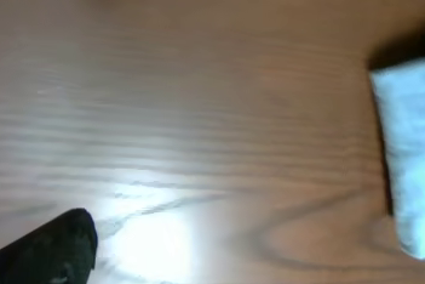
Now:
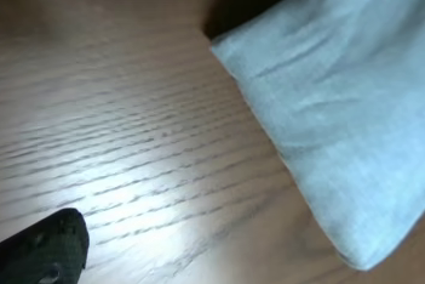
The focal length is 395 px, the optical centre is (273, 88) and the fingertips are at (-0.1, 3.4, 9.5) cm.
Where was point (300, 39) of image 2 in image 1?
out of view
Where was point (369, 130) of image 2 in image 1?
out of view
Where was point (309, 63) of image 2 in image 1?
out of view
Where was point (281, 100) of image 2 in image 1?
[408, 117]
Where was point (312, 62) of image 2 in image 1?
out of view
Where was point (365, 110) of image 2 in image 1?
out of view
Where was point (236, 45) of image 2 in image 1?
[390, 76]
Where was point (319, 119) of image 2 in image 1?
out of view
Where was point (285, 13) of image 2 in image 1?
[424, 65]
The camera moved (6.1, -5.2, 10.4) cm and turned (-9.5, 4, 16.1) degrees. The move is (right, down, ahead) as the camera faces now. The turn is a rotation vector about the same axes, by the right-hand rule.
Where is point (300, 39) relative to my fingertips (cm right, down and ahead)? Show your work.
Same point in image 1: out of view, so can't triangulate
Depth: about 15.6 cm
Right of the camera = (x - centre x) * depth / focal length = (300 - 273) * 15.6 / 395 = 1.1 cm
Down from the camera = (y - centre y) * depth / focal length = (39 - 88) * 15.6 / 395 = -1.9 cm
From the fingertips = (right, down, depth) - fingertips = (1.1, -1.9, 15.6) - (-0.1, 3.4, 9.5) = (1.2, -5.3, 6.1) cm
If I closed now, would that point be between the fingertips? no
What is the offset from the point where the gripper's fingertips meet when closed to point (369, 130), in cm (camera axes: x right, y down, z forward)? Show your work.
Same point in image 1: out of view, so can't triangulate
Depth: about 17.9 cm
Right of the camera = (x - centre x) * depth / focal length = (369 - 273) * 17.9 / 395 = 4.4 cm
Down from the camera = (y - centre y) * depth / focal length = (130 - 88) * 17.9 / 395 = 1.9 cm
From the fingertips = (right, down, depth) - fingertips = (4.4, 1.9, 17.9) - (-0.1, 3.4, 9.5) = (4.5, -1.5, 8.4) cm
If I closed now, would that point be between the fingertips? no
